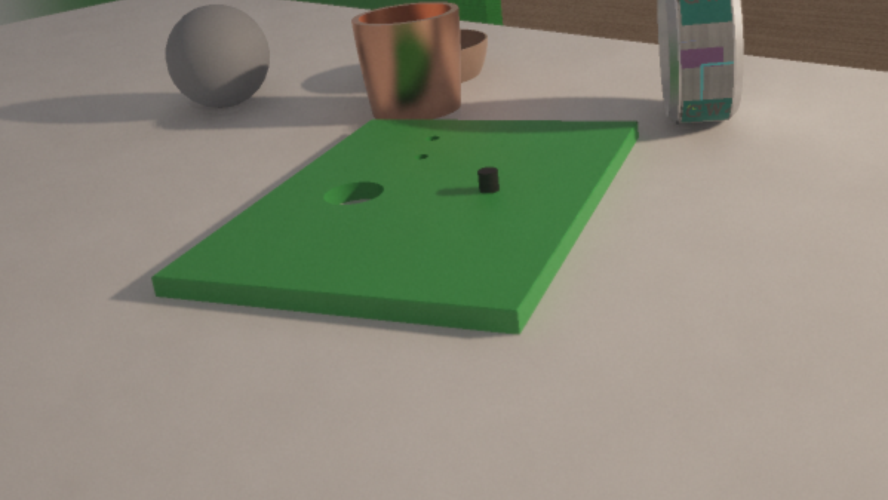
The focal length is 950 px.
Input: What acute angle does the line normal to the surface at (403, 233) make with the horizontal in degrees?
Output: 90
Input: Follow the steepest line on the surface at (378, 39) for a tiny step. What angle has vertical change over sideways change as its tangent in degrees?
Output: 88
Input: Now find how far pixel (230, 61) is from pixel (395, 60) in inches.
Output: 5.1
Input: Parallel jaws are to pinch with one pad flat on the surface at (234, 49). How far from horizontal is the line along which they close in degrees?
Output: 15
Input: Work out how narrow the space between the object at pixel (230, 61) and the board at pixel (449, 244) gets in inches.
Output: 4.7
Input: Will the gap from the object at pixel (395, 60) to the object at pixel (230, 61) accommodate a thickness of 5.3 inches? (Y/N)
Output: N.
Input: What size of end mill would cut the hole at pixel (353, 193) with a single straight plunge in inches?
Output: 1.1
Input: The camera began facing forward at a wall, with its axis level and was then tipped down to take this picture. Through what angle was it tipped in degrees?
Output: 25
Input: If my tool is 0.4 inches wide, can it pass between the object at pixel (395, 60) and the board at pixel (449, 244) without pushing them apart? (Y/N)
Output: Y.
